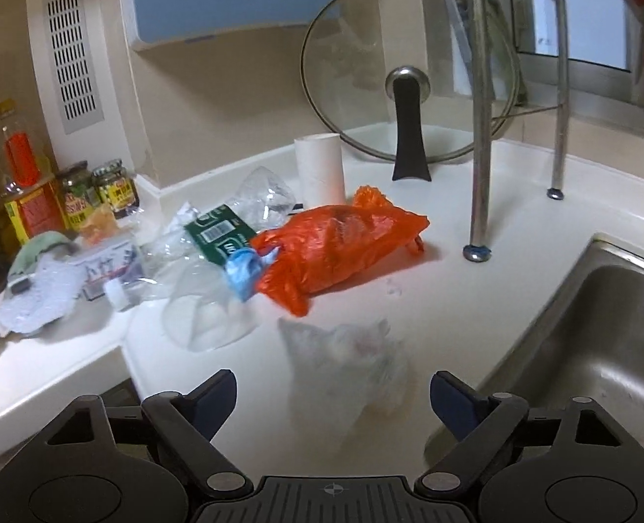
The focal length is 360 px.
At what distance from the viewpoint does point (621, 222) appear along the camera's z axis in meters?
0.38

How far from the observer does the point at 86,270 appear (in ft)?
1.12

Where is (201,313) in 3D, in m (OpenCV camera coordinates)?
(-0.109, 0.046, 0.319)

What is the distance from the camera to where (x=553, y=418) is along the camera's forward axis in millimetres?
70

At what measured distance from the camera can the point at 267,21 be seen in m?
0.41

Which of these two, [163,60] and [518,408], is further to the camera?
[163,60]

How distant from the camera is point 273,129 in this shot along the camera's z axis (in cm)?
56.2

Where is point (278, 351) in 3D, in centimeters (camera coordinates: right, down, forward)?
(-3.3, 6.6, 26.6)

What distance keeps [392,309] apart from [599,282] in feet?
0.89

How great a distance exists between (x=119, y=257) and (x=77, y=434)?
1.102 feet

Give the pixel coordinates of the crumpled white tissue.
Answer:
(347, 361)

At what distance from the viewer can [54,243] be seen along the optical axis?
1.413ft

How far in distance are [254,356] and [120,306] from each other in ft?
0.56

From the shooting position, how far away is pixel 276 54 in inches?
20.14

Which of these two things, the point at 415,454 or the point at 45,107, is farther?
the point at 45,107

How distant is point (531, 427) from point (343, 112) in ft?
2.11

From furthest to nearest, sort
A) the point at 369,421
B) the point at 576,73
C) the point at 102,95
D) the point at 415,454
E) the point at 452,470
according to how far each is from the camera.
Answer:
the point at 102,95 > the point at 576,73 > the point at 369,421 > the point at 415,454 > the point at 452,470

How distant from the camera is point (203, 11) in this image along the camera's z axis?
1.167 feet
